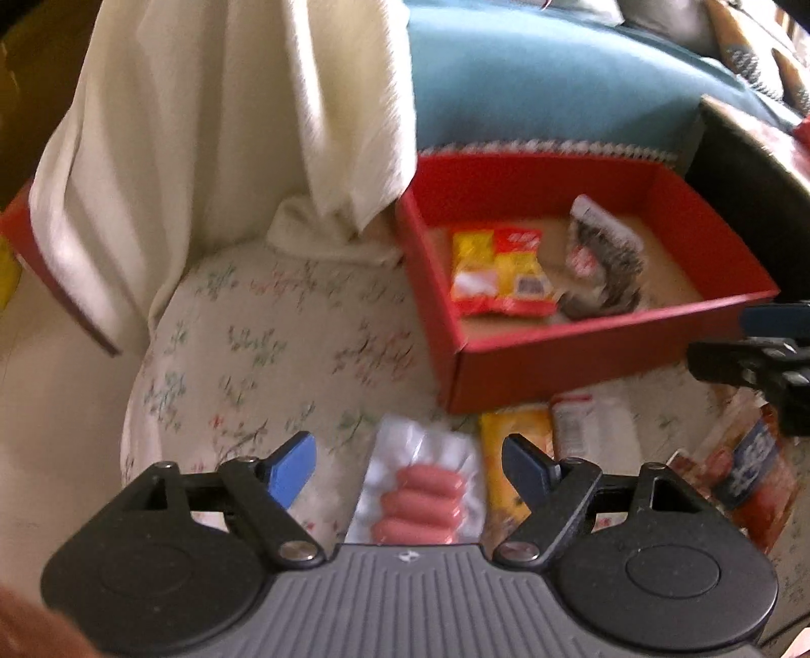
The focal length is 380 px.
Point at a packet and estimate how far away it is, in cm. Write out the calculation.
Position in the image: (499, 275)
Edges: (452, 271), (543, 272)
Apparent size = sqrt((543 - 452)^2 + (272 - 271)^2) = 91 px
Actual size: about 6.5 cm
Depth = focal length * actual size / apparent size = 380 * 6.5 / 91 = 27.1 cm
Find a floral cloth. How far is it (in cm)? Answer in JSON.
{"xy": [268, 345], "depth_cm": 25.3}
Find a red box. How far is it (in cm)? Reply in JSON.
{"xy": [516, 364], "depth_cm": 17.5}
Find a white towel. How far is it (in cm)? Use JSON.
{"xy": [175, 154], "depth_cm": 21.3}
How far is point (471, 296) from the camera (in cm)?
25.2
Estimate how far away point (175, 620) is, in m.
0.036
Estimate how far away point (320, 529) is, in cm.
19.0
